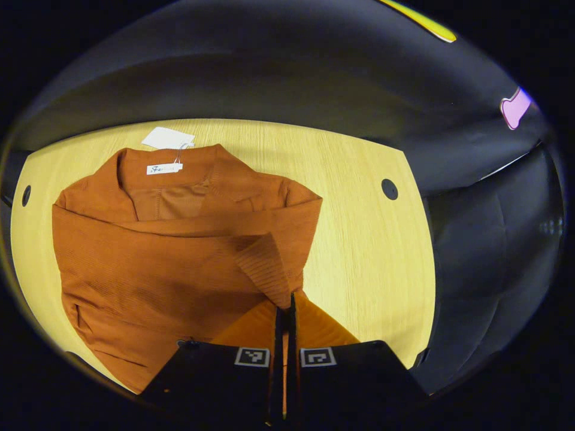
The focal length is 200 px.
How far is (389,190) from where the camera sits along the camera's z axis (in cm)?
39.2

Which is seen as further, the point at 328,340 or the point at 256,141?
the point at 256,141

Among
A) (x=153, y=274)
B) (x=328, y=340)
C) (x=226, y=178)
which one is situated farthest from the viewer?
(x=226, y=178)

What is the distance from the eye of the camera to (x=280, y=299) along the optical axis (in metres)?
0.129

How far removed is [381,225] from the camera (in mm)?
354

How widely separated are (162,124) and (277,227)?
0.294 meters

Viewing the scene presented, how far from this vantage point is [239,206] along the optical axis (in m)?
0.263

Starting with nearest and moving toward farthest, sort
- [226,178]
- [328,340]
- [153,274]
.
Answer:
[328,340]
[153,274]
[226,178]

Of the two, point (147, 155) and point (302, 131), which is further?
point (302, 131)

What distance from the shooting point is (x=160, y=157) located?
237 millimetres

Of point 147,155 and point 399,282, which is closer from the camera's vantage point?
point 147,155

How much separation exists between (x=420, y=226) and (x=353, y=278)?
0.899 ft

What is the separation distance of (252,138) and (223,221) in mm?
172

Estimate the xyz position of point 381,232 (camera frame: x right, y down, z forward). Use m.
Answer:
(0.188, 0.038, 0.349)

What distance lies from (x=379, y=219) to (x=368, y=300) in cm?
18.1

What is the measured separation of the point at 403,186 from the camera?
0.419 m

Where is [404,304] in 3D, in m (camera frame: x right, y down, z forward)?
(0.259, 0.221, 0.322)

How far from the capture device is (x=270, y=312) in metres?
0.115

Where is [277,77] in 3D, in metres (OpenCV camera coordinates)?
(-0.015, -0.216, 0.198)

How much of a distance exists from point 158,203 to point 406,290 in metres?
0.504

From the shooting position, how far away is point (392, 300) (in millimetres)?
314

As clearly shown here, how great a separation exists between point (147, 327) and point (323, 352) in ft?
0.797

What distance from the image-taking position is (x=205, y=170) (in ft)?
0.849
